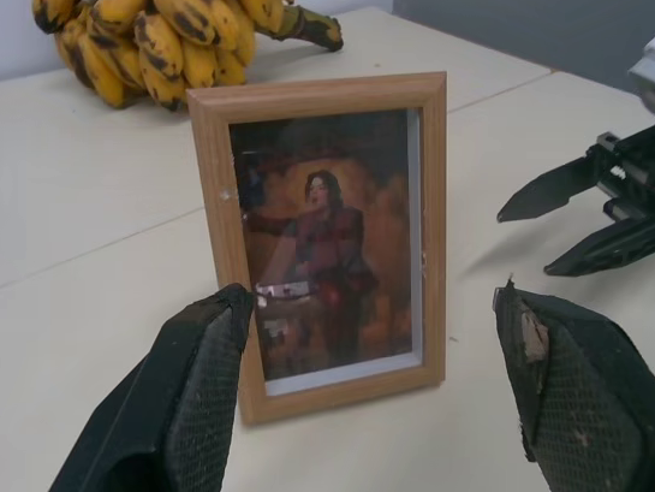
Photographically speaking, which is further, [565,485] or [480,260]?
[480,260]

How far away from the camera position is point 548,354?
7.8 centimetres

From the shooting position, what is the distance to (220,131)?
0.195 meters

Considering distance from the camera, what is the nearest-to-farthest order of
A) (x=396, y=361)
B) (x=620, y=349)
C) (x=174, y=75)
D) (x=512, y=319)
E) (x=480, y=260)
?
(x=620, y=349) → (x=512, y=319) → (x=396, y=361) → (x=480, y=260) → (x=174, y=75)

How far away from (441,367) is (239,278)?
11.9cm

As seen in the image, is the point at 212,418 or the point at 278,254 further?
the point at 278,254

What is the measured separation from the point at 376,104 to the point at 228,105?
2.50 inches

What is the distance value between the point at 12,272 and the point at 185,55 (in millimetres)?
263

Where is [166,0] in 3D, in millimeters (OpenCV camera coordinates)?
(-146, -223, 436)

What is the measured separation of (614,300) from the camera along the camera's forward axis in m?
0.309

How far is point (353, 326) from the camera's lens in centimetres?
23.9

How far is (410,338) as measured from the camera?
248 millimetres

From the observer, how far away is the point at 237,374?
95 mm

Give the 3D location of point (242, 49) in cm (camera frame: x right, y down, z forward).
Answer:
(-9.1, -20.9, 51.3)

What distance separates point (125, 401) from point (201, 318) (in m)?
0.021

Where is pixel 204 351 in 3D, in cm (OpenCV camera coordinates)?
(-1.9, 1.7, 7.5)

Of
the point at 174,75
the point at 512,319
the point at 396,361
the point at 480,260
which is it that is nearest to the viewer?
the point at 512,319

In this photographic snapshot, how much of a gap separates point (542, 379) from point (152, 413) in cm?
6.2

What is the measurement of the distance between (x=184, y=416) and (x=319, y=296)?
0.548 ft

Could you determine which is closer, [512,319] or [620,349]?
[620,349]

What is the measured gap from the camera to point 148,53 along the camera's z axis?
0.449 m

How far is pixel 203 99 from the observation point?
0.191 m

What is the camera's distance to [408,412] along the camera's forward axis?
24.8 cm
